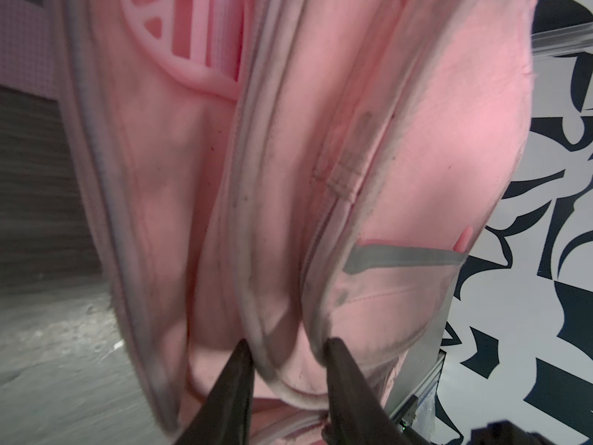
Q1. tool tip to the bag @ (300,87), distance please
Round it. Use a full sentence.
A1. The bag lies roughly 9 cm from the fingertips.

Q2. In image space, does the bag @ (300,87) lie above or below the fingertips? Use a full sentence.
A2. The bag @ (300,87) appears above the fingertips in the frame.

